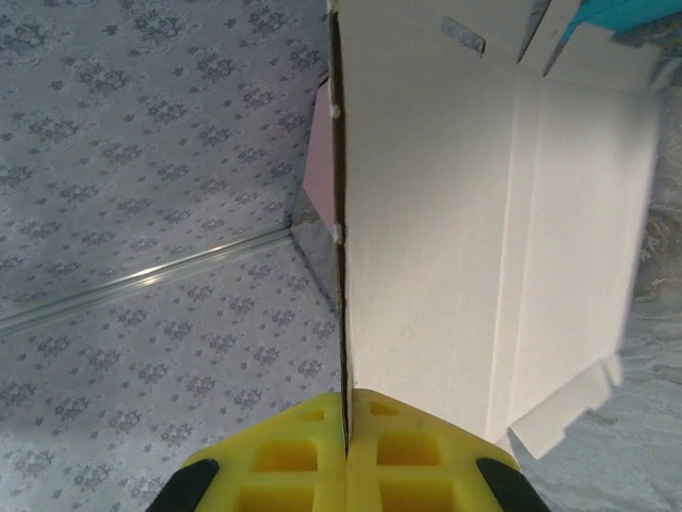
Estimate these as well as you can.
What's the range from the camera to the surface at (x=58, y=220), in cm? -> Roughly 60.3 cm from the viewpoint.
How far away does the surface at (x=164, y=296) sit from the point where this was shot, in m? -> It's about 0.816 m away.
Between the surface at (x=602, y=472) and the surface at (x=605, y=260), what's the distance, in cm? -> It comes to 24.6 cm.
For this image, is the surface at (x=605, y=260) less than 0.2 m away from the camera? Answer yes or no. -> no
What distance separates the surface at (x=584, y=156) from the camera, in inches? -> It's roughly 11.7 in from the lens.
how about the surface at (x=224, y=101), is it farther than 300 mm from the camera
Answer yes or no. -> yes
